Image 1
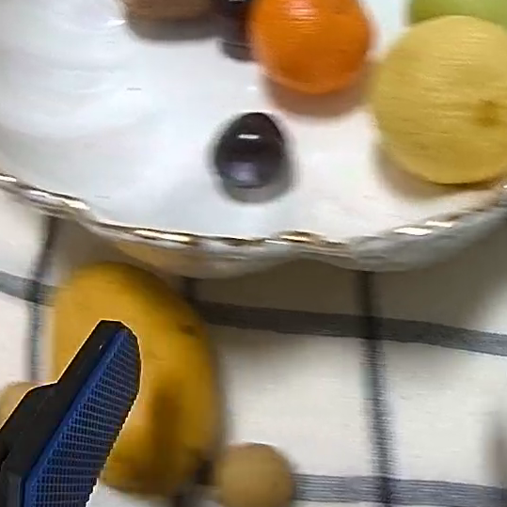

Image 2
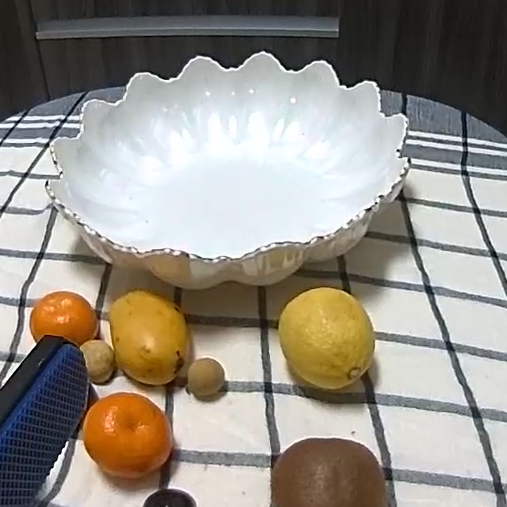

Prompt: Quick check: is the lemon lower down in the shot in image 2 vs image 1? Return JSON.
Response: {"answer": "yes"}

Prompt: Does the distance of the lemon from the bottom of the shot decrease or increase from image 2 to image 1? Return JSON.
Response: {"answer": "increase"}

